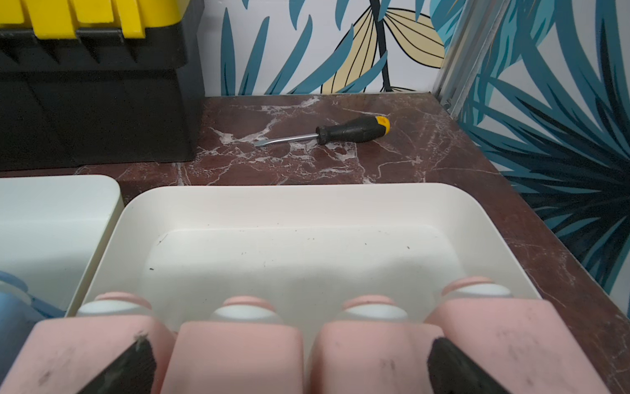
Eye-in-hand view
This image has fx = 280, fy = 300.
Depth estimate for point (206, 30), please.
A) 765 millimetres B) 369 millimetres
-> B
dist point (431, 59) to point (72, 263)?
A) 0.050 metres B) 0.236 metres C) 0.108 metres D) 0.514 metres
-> D
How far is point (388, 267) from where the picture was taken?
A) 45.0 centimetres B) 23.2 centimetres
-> B
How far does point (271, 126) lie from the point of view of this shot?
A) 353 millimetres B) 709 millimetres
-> A
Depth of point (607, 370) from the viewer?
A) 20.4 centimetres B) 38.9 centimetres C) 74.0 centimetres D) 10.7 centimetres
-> A
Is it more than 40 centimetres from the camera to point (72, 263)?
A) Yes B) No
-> B
